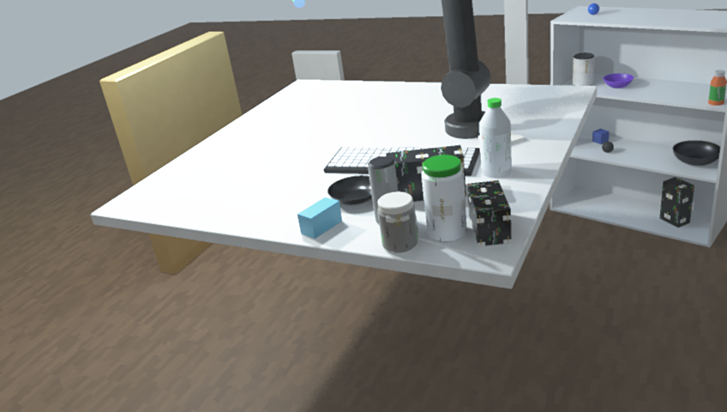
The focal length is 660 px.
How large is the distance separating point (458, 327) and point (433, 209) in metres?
0.97

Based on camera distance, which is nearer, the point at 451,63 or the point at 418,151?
the point at 418,151

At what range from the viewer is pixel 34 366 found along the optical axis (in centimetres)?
220.2

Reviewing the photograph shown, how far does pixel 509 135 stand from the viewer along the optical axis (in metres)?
1.43

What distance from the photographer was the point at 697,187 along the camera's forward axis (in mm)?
2473

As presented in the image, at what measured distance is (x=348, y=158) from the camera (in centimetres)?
162.4

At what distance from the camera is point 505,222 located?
120.5cm

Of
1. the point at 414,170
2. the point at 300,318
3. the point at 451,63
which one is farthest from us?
the point at 300,318

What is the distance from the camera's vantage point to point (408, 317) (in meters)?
2.18

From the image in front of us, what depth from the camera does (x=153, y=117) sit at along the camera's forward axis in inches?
94.66

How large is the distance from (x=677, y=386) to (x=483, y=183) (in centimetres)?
93.6

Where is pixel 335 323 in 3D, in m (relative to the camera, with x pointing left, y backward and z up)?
(0.093, -2.201, -0.389)

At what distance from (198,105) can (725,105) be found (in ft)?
6.16

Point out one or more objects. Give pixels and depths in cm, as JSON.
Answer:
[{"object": "block", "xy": [320, 217], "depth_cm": 132.7}, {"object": "bottle", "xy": [495, 141], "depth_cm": 142.4}, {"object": "bowl", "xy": [351, 190], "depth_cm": 149.3}, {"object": "jar", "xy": [444, 198], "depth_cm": 120.6}]

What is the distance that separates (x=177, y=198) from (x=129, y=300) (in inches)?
41.77

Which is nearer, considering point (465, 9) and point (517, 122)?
point (465, 9)

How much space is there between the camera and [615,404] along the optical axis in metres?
1.74

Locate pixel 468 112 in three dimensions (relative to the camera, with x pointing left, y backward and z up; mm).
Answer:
(-265, -1669, 237)
